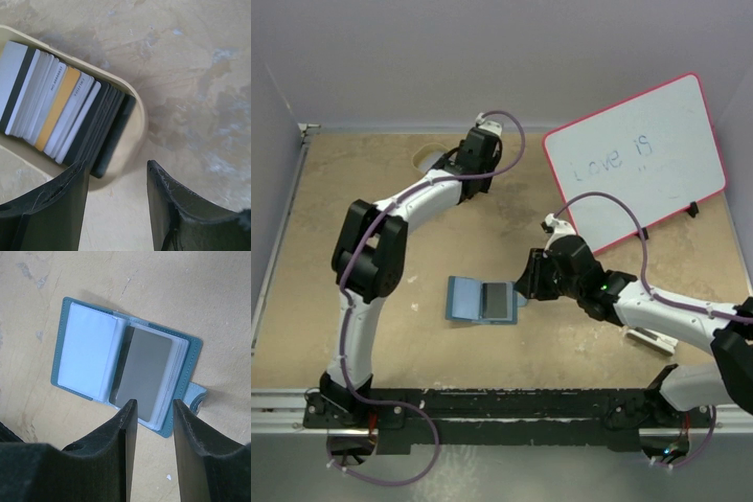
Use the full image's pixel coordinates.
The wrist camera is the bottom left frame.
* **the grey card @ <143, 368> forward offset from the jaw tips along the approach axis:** 6.7cm.
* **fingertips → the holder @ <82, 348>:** 13.1cm.
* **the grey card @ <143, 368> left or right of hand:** Left.
